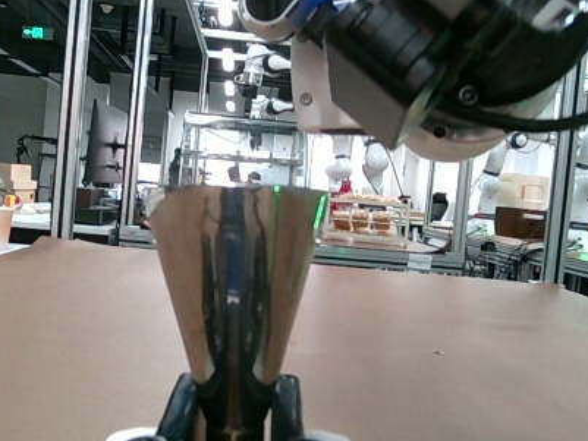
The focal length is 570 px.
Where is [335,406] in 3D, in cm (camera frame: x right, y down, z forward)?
(3.1, 14.4, 44.2)

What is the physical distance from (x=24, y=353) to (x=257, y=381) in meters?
0.430

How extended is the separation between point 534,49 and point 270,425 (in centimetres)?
16.5

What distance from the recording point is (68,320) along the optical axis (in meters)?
0.613

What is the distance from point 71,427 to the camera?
0.355m

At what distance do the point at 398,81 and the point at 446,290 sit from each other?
988mm

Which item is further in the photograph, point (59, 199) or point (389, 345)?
point (59, 199)

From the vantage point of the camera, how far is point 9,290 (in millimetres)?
736

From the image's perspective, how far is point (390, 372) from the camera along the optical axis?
542 millimetres

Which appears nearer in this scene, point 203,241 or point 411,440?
point 203,241

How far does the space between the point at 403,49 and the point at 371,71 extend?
0.013m

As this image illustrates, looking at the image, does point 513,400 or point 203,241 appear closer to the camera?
point 203,241

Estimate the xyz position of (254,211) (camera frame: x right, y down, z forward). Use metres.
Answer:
(-0.008, -0.002, 0.116)

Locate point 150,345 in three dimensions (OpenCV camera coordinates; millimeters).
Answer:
(-142, 123, 555)

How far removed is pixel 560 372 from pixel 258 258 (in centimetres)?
58.2

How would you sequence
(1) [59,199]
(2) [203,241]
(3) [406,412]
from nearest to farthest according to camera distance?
(2) [203,241], (3) [406,412], (1) [59,199]

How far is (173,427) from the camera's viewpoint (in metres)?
0.131

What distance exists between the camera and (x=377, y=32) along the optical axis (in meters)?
0.191

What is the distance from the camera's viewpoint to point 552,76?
21.6 cm

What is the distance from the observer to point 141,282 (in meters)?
0.895

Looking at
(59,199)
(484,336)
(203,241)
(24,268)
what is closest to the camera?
(203,241)

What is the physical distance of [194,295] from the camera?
0.122 m

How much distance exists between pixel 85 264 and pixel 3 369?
58.4cm
